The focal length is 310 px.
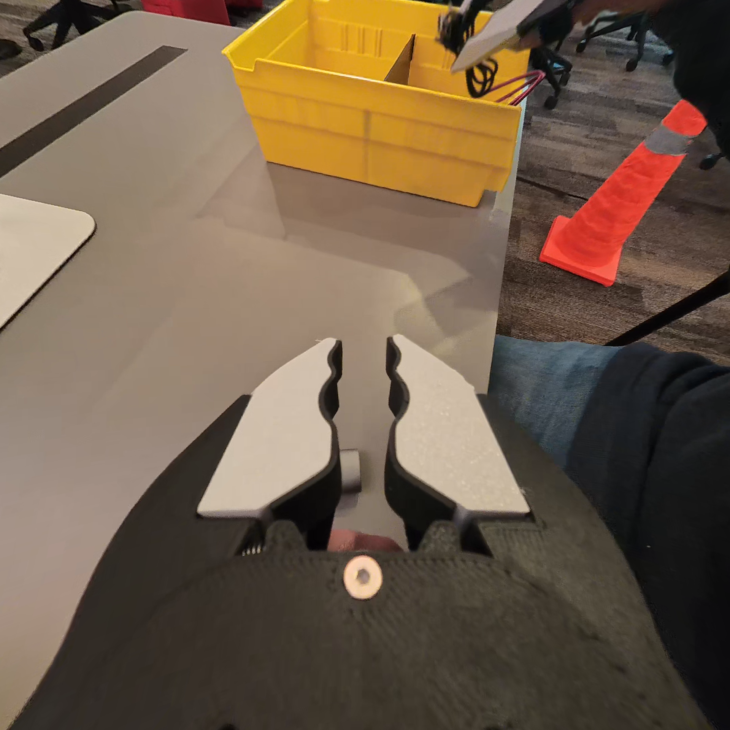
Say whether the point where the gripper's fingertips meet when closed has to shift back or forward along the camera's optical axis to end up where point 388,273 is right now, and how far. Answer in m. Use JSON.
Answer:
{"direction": "forward", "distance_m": 0.162}

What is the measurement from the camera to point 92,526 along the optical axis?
19.9cm

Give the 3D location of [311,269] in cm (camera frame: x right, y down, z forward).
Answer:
(-5.4, -9.5, 30.5)

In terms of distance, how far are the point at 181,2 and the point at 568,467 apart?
293.1 centimetres

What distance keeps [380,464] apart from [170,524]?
6.87 inches

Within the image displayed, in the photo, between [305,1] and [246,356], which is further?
[305,1]

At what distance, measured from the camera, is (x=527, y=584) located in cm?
4.8

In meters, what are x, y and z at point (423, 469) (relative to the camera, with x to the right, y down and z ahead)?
(0.013, 0.024, 0.070)

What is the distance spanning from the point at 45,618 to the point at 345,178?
0.447m

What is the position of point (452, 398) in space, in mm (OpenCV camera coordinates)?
(26, 10, 91)

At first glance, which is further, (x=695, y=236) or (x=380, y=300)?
(x=695, y=236)

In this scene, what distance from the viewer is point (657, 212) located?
1486 mm

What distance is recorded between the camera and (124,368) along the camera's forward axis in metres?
0.250

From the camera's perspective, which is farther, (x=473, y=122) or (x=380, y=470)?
(x=473, y=122)

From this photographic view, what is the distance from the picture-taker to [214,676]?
40 mm

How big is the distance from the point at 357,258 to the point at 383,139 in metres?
0.125

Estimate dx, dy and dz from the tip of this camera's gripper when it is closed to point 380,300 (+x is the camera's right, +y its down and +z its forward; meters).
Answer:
(0.014, -0.051, 0.147)

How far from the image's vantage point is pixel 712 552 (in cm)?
15.7

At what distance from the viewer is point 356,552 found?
0.171 feet

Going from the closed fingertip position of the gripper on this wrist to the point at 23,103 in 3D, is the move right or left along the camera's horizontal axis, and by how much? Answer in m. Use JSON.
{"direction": "left", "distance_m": 0.473}

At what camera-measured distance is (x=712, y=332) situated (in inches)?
45.70

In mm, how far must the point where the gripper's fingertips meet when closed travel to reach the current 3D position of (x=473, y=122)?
266

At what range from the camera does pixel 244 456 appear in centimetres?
7.4

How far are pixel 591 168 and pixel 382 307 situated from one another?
6.689ft

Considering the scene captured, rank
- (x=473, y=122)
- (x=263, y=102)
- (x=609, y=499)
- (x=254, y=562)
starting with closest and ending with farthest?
(x=254, y=562)
(x=609, y=499)
(x=473, y=122)
(x=263, y=102)

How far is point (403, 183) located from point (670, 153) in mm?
1125

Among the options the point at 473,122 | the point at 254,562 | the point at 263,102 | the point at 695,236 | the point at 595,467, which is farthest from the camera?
the point at 695,236
